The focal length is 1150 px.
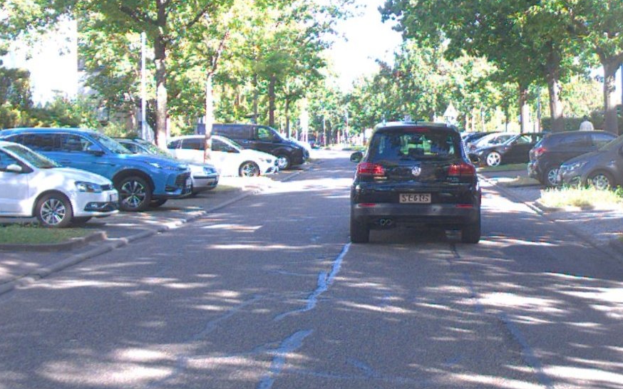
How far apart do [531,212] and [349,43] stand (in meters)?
41.9

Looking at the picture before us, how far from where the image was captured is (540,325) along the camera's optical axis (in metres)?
9.03

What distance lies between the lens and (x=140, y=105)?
60.2 m

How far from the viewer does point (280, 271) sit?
1322cm

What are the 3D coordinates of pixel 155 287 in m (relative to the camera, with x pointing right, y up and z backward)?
(-1.61, -0.92, -12.40)

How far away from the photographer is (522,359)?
7.79m

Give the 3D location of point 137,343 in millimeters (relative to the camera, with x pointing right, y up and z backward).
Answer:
(-1292, -1063, -8973)

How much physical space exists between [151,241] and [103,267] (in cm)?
342

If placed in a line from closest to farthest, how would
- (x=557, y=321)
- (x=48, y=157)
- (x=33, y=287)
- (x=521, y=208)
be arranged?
1. (x=557, y=321)
2. (x=33, y=287)
3. (x=48, y=157)
4. (x=521, y=208)

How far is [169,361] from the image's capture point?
819 centimetres

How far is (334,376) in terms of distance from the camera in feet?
24.0

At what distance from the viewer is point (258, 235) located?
721 inches

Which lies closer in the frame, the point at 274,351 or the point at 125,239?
the point at 274,351

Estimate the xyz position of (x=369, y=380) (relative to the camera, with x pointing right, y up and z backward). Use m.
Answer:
(0.37, -1.12, -7.35)

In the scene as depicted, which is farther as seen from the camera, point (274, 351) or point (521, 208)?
point (521, 208)

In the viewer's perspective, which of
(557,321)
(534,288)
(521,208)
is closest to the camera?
(557,321)

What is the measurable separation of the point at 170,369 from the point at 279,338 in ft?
3.91

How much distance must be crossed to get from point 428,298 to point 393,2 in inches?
1738

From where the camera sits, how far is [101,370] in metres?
8.01

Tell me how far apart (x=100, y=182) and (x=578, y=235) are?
8.29m

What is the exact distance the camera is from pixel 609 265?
13.5 meters

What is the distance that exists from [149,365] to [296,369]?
1.15 metres

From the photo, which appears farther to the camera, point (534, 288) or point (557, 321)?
point (534, 288)
